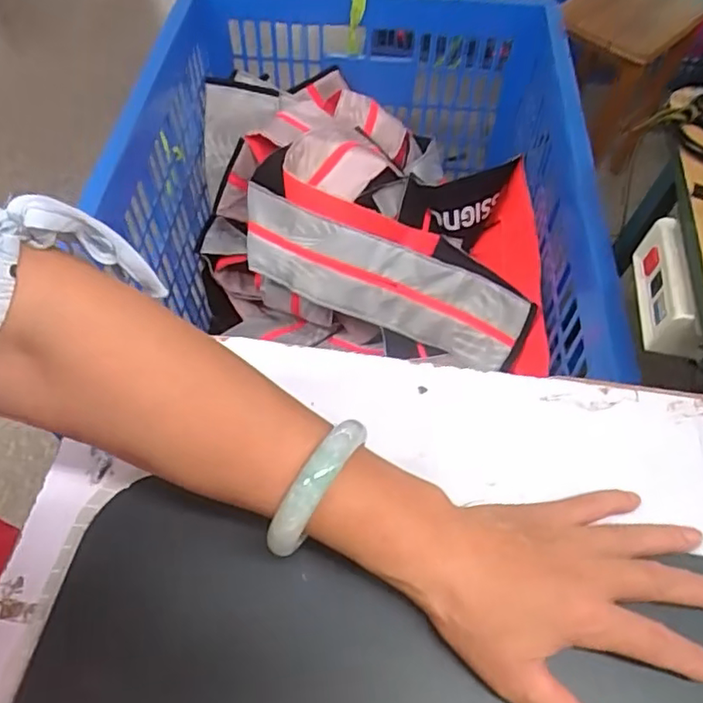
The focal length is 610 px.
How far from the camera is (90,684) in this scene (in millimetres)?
294

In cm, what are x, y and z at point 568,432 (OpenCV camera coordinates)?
(13.7, 5.1, 38.5)

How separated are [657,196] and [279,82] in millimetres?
750

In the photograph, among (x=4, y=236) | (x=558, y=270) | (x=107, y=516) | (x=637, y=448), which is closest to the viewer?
(x=4, y=236)

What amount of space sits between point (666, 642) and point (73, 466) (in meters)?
0.332

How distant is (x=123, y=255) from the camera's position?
0.277 m

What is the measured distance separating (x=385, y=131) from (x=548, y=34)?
31.0 centimetres

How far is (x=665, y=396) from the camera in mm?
399

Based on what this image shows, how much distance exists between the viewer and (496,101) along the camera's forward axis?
3.830 feet

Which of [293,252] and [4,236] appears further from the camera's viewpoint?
[293,252]

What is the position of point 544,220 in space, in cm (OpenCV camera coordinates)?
(28.3, -19.2, 89.1)

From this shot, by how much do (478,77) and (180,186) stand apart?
600 mm

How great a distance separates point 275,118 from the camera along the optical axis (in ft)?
3.318

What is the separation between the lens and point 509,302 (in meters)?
0.867

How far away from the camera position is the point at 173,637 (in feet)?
0.997

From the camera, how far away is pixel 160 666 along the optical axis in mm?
298

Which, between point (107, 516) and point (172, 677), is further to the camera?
point (107, 516)

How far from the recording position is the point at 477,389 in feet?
1.308

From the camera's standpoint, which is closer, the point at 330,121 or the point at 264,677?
the point at 264,677

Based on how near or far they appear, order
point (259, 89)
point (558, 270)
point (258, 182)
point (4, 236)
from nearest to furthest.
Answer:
point (4, 236) < point (558, 270) < point (258, 182) < point (259, 89)

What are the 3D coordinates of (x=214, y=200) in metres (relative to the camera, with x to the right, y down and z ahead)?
(-0.243, -0.267, 1.075)

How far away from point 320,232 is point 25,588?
631mm

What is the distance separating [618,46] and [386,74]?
0.465 meters
